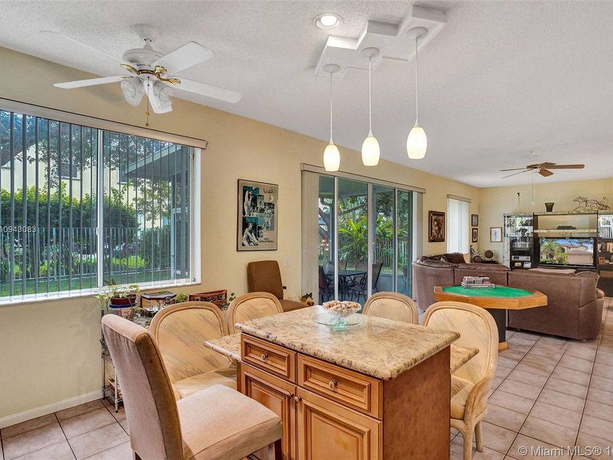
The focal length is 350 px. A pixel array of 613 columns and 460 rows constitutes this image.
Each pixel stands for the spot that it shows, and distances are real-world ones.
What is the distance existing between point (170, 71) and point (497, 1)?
190 centimetres

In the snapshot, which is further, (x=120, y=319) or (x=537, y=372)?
(x=537, y=372)

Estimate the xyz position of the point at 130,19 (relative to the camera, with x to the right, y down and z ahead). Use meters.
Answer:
(-1.04, -1.25, 2.11)

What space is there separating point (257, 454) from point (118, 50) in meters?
2.74

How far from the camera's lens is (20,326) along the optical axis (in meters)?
2.60

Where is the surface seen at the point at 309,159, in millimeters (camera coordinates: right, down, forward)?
(42, -939, 4664)

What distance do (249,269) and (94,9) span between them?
262cm

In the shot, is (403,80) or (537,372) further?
(537,372)

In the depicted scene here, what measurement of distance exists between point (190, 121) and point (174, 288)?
1.64 m

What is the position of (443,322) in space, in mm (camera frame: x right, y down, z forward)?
(870, 589, 2206)

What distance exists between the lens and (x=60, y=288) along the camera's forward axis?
2.81m

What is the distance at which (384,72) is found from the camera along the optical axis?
2734 millimetres

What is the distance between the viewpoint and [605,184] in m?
7.74

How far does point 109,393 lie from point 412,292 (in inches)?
206

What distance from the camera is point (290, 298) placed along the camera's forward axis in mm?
4415

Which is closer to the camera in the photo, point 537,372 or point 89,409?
point 89,409

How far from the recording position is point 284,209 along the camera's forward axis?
433cm

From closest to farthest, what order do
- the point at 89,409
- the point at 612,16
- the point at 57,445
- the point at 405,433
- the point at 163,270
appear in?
the point at 405,433 → the point at 612,16 → the point at 57,445 → the point at 89,409 → the point at 163,270

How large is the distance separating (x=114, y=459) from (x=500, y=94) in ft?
13.3

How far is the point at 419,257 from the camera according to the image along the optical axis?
684 cm

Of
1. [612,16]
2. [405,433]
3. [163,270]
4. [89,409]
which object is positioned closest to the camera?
[405,433]

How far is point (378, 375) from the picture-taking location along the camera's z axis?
127cm

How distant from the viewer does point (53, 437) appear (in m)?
2.43
